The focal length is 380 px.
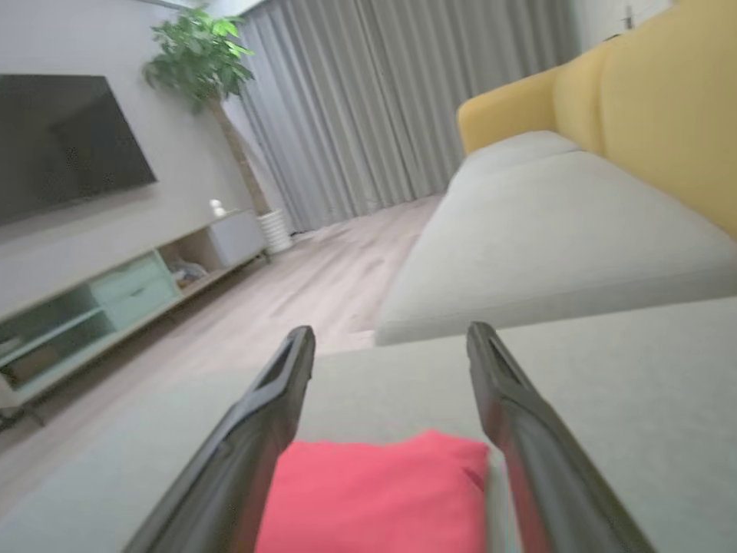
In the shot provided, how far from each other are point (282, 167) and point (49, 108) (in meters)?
2.13

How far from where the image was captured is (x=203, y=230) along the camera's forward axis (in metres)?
2.76

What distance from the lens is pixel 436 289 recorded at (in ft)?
2.03

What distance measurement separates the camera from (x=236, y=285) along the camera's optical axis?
9.605ft

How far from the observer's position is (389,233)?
109.53 inches

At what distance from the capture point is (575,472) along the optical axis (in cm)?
5.7

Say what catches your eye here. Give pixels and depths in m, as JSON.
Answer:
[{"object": "garment", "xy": [378, 499], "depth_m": 0.196}]

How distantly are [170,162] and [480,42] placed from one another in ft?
8.66

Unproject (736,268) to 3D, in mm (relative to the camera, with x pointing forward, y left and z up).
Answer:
(444, -463, 12)

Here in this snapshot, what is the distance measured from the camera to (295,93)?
12.427 feet

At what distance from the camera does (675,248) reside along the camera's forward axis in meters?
0.49

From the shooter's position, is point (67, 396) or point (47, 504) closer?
point (47, 504)

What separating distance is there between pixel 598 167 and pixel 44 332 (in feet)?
7.79

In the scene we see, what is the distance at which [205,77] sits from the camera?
10.365 feet

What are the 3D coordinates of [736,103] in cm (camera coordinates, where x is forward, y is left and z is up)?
(48.7, -49.8, 23.6)

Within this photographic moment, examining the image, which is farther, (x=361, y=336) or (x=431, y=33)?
(x=431, y=33)

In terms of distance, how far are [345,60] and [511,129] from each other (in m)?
1.81
